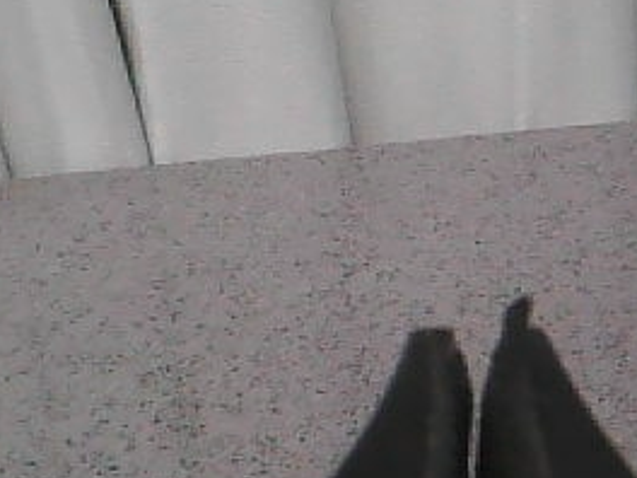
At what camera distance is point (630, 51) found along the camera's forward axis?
618 millimetres

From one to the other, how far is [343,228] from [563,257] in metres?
0.11

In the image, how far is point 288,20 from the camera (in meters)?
0.61

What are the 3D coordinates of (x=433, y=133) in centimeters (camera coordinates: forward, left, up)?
(66.6, -6.4, 5.8)

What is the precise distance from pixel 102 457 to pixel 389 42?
29.0cm

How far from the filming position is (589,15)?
60.1 centimetres

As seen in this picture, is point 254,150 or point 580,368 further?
point 254,150

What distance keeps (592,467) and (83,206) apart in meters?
0.55

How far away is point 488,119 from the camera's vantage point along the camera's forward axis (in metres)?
0.65

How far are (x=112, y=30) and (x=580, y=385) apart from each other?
0.31 metres

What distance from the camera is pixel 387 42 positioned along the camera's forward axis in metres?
0.65

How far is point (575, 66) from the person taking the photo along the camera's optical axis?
2.026 feet

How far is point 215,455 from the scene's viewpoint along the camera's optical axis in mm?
447

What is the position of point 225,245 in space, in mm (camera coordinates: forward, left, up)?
(570, 43, -2)

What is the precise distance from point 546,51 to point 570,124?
0.05 metres

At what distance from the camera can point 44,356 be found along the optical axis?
0.51m

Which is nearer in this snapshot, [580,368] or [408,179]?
[580,368]

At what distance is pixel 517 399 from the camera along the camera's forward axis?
97mm

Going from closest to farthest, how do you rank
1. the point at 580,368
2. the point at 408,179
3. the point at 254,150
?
1. the point at 580,368
2. the point at 408,179
3. the point at 254,150

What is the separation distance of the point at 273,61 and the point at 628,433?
0.28 metres

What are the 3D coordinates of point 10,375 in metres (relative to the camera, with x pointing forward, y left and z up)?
(0.504, 0.119, -0.052)

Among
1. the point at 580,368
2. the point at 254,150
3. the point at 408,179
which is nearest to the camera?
the point at 580,368
